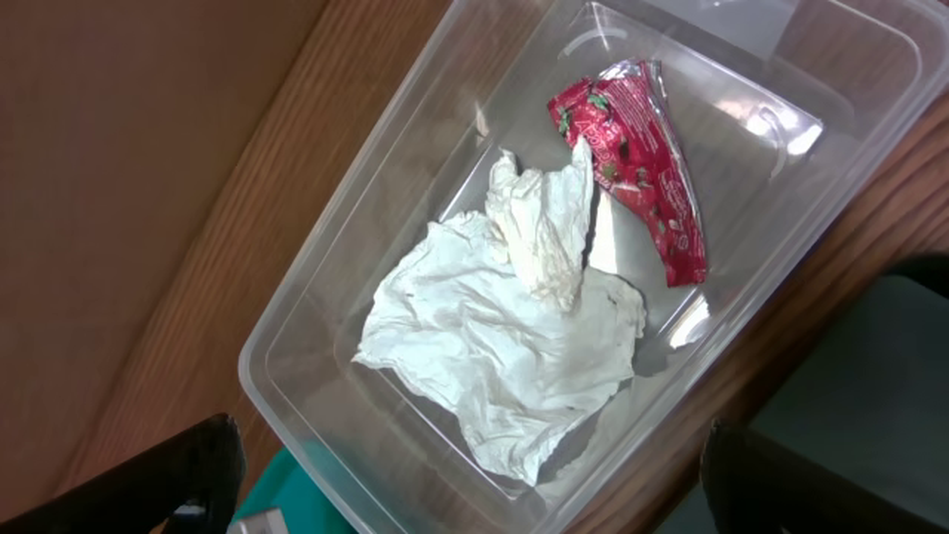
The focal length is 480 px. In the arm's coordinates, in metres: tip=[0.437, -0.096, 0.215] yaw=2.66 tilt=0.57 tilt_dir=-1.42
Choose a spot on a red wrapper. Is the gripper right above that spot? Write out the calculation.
Red wrapper: pixel (608, 110)
Going straight down, the gripper lands at: (594, 332)
Offset right in the image ≈ 0.008 m
Offset up in the image ≈ 0.131 m
Image right, in the arm's axes = (cos(yaw), sin(yaw)) = (cos(2.66), sin(2.66)) = (-0.886, 0.463)
Image up, in the arm's axes = (-sin(yaw), cos(yaw)) = (-0.463, -0.886)
Move = offset right × image right + offset up × image up = 0.008 × (-0.886, 0.463) + 0.131 × (-0.463, -0.886) = (-0.068, -0.112) m
New position = tip + move = (0.437, -0.096) + (-0.068, -0.112) = (0.369, -0.208) m
Distance to move = √((-0.068)² + (-0.112)²) = 0.131 m
Lined up (within 0.02 m)? 0.131 ≥ 0.02, so no
